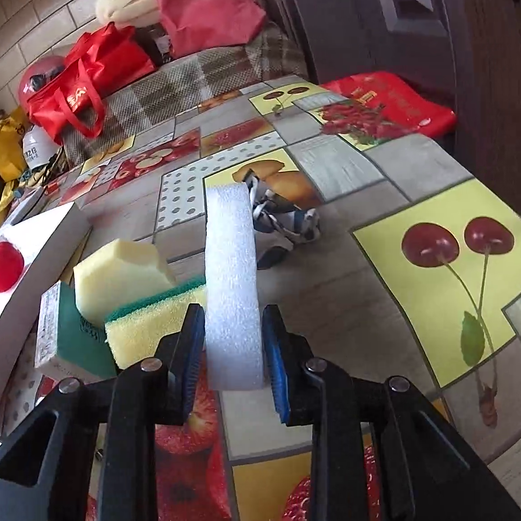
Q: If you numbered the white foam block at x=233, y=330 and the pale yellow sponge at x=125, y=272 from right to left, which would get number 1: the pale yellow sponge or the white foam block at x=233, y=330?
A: The white foam block.
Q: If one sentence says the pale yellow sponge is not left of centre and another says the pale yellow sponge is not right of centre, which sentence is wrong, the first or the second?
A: The first.
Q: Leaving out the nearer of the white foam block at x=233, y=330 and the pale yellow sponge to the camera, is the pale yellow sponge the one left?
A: Yes.
